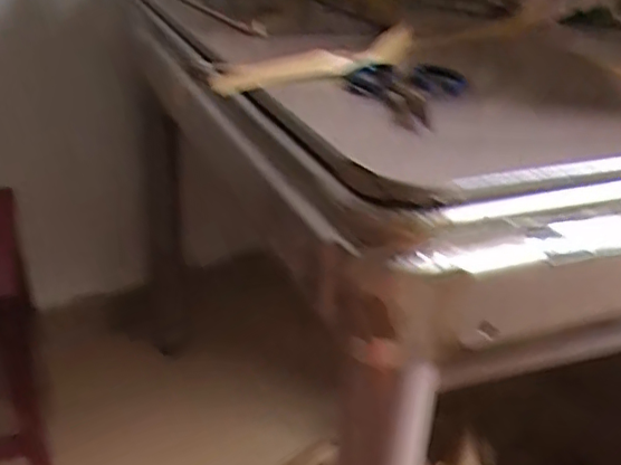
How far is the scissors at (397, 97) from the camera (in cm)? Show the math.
Opposite edges: (343, 88), (467, 86)
Physical size parallel to the image plane ≈ 10.0 cm
Size in pixels = √((467 - 343)² + (88 - 86)²) = 124 px
Focal length ≈ 640 px
Distance = focal length · physical size / size in pixels = 640 · 10.0 / 124 = 51.6 cm
